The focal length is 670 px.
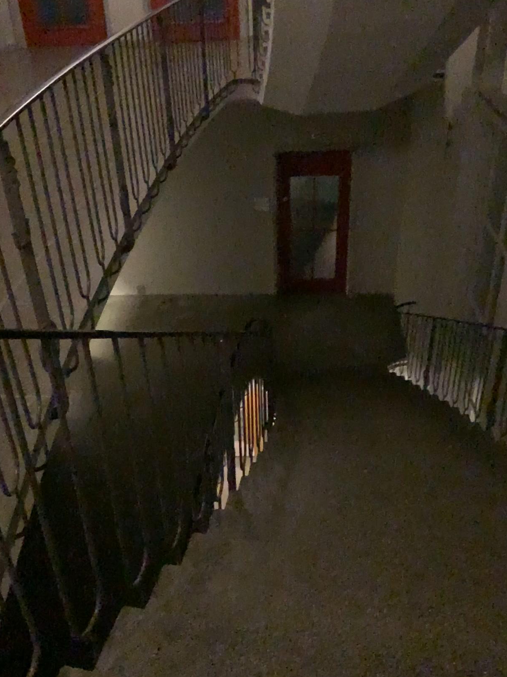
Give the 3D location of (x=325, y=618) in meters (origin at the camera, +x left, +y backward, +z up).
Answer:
(-0.20, -1.88, -0.79)

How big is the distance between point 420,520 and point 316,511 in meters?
0.45

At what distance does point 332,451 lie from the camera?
4.19m

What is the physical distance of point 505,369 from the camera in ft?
15.7

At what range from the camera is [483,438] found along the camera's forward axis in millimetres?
4608

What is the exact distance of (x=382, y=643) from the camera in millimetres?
1740

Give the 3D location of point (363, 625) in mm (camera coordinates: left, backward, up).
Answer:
(-307, -1852, -797)

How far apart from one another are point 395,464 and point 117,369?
2241 mm

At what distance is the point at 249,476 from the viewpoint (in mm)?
3487

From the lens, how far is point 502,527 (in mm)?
2865

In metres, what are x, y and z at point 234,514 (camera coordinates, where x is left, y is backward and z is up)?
(0.08, -2.80, -0.74)

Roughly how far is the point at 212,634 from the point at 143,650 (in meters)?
0.21

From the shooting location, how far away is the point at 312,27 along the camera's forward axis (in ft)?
15.1

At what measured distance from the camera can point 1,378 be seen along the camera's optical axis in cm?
131

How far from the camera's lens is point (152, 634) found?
5.65 feet
